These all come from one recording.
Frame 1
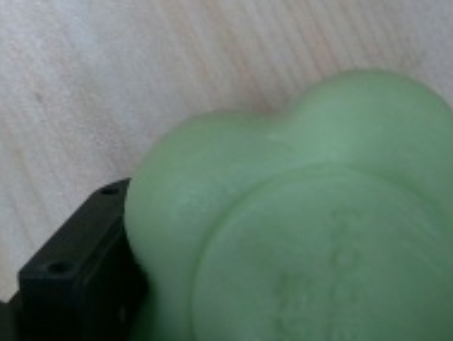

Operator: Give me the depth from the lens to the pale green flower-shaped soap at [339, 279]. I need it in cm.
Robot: roughly 6.1cm
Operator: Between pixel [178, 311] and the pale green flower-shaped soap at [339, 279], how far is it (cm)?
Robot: roughly 2.2cm
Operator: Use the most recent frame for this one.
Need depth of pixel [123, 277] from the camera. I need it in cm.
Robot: roughly 7.7cm
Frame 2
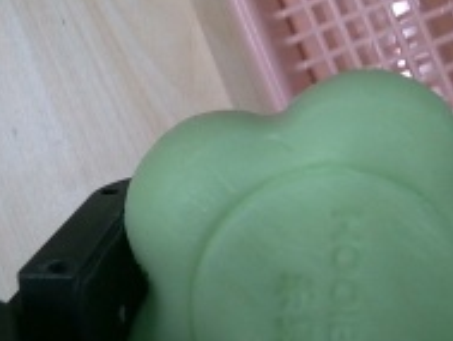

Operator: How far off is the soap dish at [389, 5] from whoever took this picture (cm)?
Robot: roughly 17.9cm
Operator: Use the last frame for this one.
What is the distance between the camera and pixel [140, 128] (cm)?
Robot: roughly 20.0cm
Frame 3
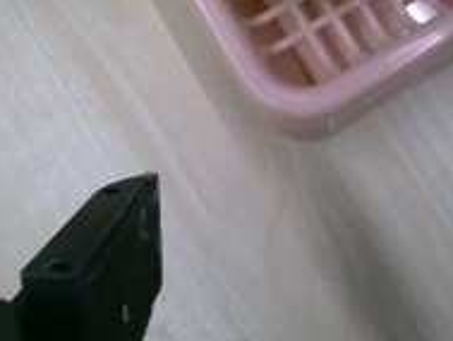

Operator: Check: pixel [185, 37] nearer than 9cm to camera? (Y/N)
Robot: N
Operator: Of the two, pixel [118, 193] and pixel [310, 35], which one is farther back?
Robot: pixel [310, 35]
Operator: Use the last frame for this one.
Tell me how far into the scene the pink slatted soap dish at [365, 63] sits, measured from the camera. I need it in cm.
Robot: roughly 13.1cm
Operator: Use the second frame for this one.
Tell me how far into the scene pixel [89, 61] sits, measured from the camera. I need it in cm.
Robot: roughly 20.3cm
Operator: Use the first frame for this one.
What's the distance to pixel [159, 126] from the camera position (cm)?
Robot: roughly 10.5cm
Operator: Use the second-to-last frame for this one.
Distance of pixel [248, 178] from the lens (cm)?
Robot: roughly 6.6cm
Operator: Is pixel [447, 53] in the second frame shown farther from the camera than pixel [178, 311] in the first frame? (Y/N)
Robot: Y
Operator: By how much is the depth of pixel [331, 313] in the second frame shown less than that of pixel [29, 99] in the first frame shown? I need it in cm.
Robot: 4.3cm
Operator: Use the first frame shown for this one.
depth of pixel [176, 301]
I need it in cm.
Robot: roughly 6.9cm
